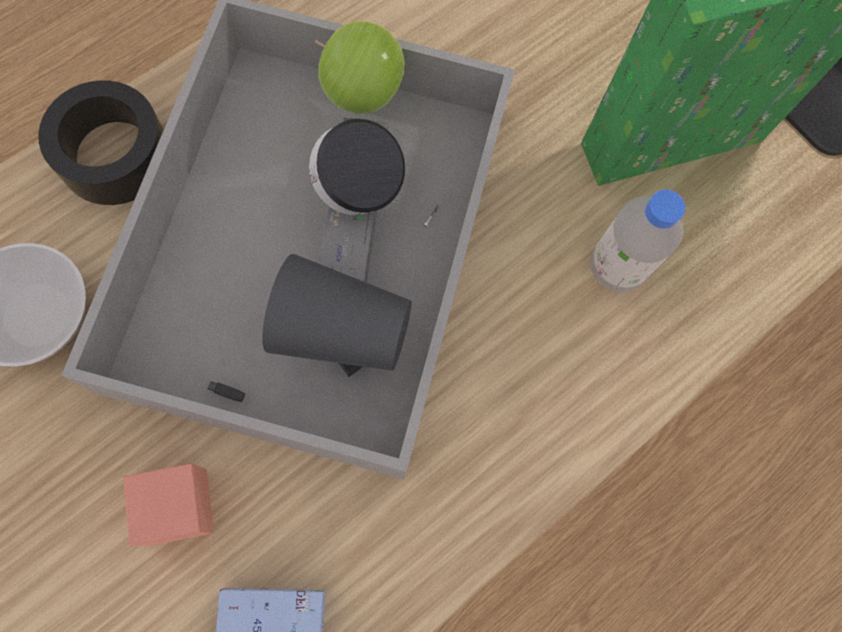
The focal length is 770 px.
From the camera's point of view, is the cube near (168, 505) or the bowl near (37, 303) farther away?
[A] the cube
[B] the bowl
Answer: B
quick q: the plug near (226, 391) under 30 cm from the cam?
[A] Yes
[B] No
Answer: B
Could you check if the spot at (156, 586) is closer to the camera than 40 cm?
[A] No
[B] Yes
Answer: A
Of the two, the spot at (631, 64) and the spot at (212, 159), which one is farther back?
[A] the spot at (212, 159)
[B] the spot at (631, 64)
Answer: A
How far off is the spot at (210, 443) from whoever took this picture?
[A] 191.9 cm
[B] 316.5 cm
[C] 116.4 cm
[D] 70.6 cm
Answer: D
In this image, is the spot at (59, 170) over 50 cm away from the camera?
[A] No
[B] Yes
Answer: B
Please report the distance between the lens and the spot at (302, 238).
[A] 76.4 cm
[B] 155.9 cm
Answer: A
